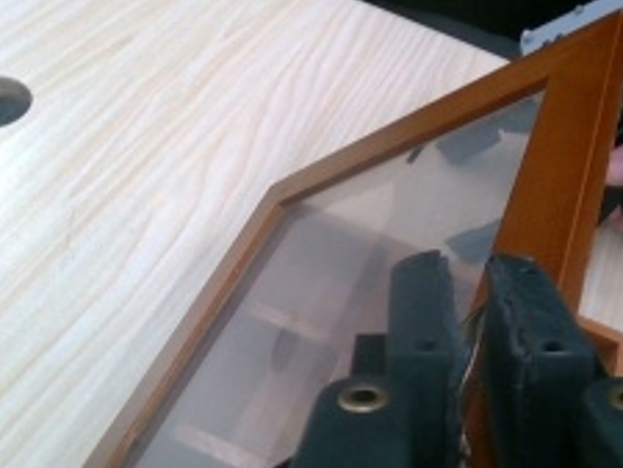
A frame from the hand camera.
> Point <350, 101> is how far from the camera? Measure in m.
Maybe 0.450 m.
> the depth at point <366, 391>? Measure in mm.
It's about 72 mm away.
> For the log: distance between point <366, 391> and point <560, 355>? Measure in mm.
That's roughly 25 mm.
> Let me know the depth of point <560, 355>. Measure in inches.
Looks like 2.8 in.
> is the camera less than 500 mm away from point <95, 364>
yep
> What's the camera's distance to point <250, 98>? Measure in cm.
44.5 cm or so.
